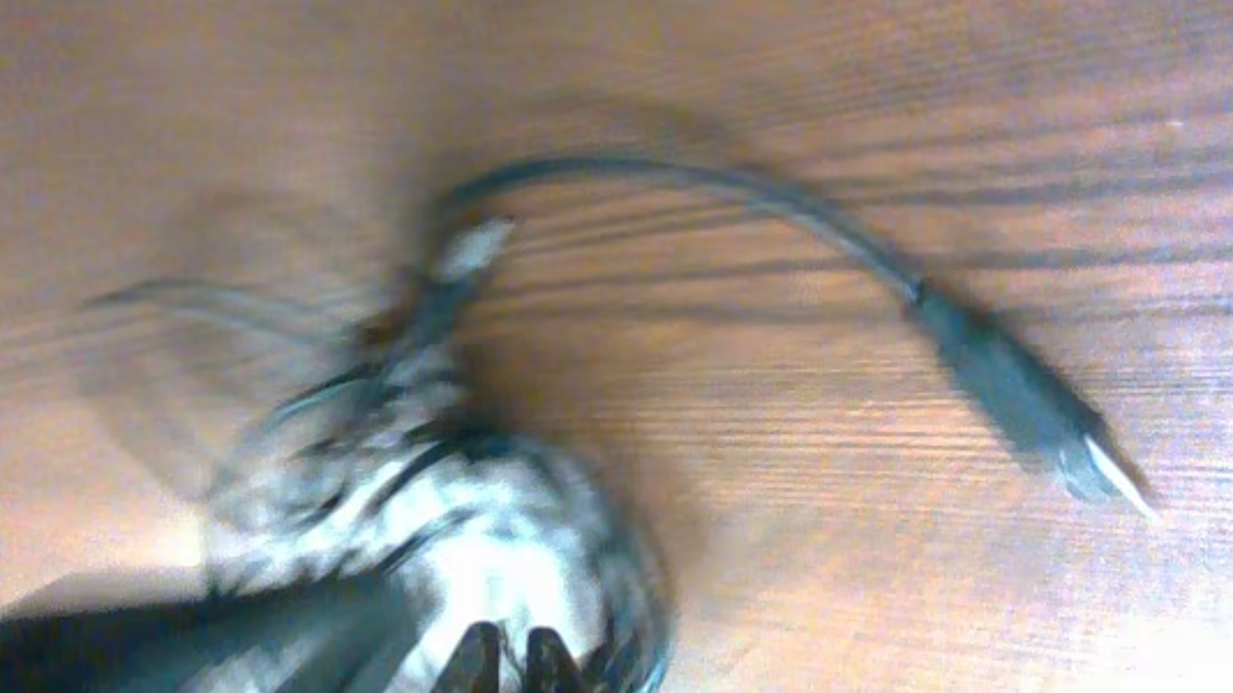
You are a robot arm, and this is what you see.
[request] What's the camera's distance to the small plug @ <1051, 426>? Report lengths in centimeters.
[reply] 13.2
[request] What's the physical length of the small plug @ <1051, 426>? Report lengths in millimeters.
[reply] 50
